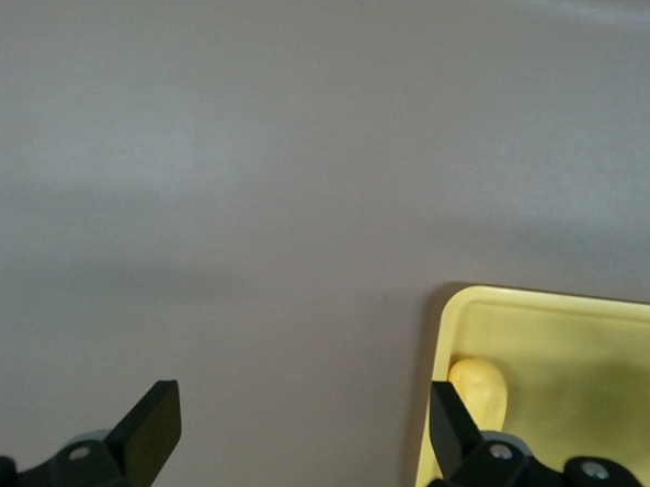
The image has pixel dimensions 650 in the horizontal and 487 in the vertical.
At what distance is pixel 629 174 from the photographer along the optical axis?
41.2cm

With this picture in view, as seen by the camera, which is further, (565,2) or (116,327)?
(116,327)

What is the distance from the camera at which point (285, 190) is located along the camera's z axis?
17.58 inches

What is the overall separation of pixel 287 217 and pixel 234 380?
0.632 feet

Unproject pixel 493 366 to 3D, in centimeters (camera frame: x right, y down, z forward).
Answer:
(17.1, 12.5, 42.5)

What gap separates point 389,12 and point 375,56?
0.144ft

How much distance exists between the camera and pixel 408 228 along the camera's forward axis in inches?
17.28

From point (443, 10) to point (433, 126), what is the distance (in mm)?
112

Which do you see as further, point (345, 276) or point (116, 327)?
point (116, 327)

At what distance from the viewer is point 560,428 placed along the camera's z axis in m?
0.447

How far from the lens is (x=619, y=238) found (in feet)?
1.376

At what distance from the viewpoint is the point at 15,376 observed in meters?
0.501

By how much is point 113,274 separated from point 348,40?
35.5cm

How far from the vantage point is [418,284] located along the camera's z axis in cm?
44.4

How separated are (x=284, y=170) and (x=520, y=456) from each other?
0.377m

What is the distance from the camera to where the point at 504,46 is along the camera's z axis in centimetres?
41.1

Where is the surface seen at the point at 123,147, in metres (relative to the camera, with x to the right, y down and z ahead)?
(-0.216, -0.103, 0.458)

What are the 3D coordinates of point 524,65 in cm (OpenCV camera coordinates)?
(19.5, -17.4, 41.1)

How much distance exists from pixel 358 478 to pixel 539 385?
0.737ft

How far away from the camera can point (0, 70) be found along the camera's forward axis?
0.460 meters

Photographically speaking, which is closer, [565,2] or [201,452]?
[565,2]
